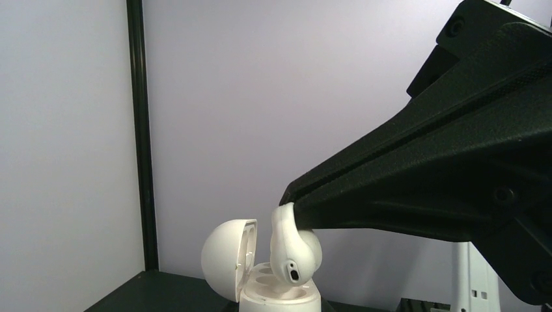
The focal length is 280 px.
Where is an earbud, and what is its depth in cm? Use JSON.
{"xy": [295, 249], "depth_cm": 7.8}
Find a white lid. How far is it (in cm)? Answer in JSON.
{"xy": [230, 243], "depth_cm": 10.3}
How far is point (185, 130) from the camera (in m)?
0.786
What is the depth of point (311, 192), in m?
0.087
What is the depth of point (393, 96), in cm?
64.0
